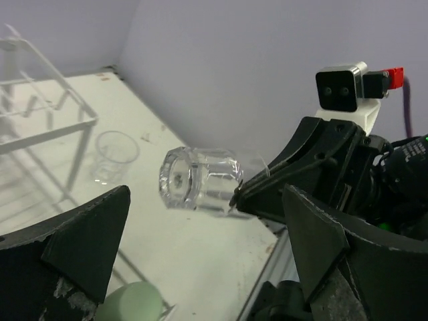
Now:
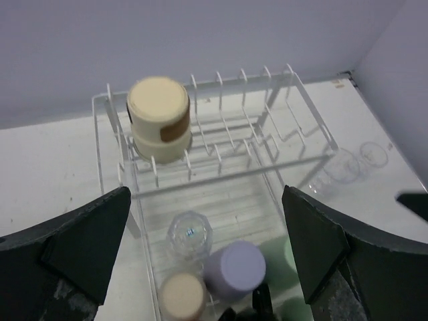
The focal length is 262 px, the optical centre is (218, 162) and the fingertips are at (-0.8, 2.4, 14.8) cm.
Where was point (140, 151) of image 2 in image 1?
out of view
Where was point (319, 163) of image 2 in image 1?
[82, 137]
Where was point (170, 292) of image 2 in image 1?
out of view
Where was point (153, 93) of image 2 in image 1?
out of view
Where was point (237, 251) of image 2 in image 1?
out of view
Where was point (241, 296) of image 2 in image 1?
out of view
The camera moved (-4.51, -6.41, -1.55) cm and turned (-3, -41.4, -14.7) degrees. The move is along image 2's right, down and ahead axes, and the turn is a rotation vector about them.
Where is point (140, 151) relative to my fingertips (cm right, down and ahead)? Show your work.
Match in image 1: out of view, so can't triangulate
Estimated depth ≈ 31.6 cm
Right of the camera = (x − centre x) × depth / focal length = (140 − 218) × 31.6 / 262 = -9.4 cm
Down from the camera = (y − centre y) × depth / focal length = (151 − 162) × 31.6 / 262 = -1.3 cm
Offset = (right, down, depth) − fingertips = (-9.4, -1.3, 31.6) − (-0.8, 2.4, 14.8) = (-8.6, -3.7, 16.8) cm
Is that point where the fingertips would close? no
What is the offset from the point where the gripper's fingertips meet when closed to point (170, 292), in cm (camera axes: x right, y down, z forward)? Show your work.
Match in image 1: out of view, so can't triangulate
Estimated depth ≈ 33.1 cm
Right of the camera ≈ -6.1 cm
Down from the camera ≈ 16.6 cm
Offset = (right, down, depth) − fingertips = (-6.1, 16.6, 33.1) − (-0.8, 2.4, 14.8) = (-5.3, 14.2, 18.3) cm
Is that point where the fingertips would close? no
